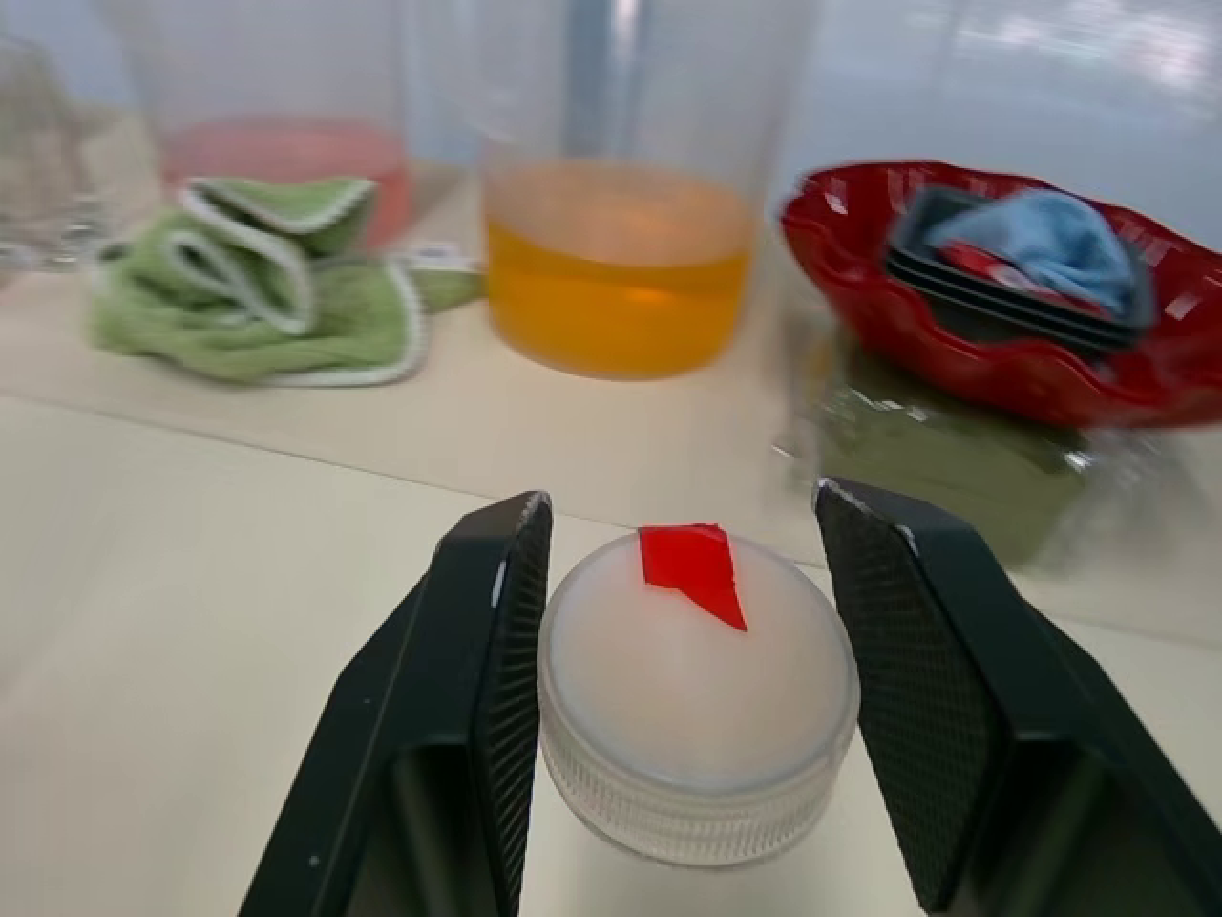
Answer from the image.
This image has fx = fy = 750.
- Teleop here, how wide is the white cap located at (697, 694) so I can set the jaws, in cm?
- It measures about 3.2 cm.
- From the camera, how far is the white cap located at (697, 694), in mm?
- Maybe 75 mm.
